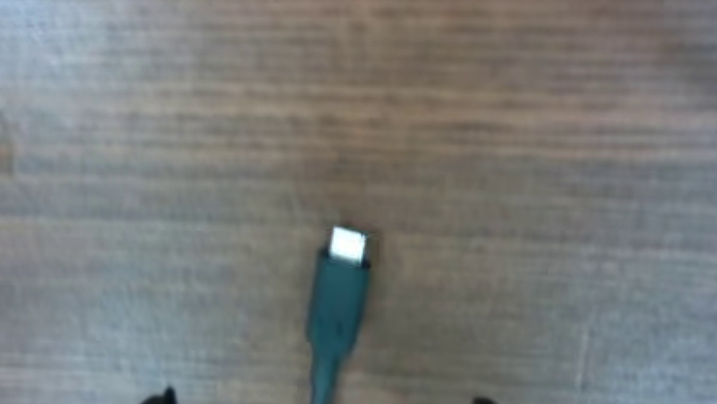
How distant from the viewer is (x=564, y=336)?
0.440 ft

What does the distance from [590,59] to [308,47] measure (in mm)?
56

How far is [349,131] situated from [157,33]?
45 mm

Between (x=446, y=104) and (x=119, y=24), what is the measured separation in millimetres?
70

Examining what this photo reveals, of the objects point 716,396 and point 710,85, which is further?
point 716,396

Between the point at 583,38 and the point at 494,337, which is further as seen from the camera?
the point at 494,337

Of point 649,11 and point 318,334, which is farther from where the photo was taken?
point 318,334

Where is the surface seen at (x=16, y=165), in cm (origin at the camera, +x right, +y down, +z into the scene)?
(-7.9, -0.8, 12.4)

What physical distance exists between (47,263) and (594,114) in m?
0.130

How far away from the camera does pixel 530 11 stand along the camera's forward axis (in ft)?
0.368

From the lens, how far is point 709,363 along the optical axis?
5.32 inches

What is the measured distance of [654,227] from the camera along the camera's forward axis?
0.411 ft

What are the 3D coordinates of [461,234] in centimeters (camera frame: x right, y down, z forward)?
(2.3, 0.7, 12.7)

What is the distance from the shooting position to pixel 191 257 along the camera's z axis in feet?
0.427

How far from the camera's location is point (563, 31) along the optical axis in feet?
0.371

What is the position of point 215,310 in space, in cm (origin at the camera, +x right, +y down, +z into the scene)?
(-3.5, 2.7, 13.4)

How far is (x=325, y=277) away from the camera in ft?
0.418

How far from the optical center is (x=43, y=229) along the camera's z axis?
12.9cm

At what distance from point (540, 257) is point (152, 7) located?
100 mm

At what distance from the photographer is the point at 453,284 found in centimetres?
13.1
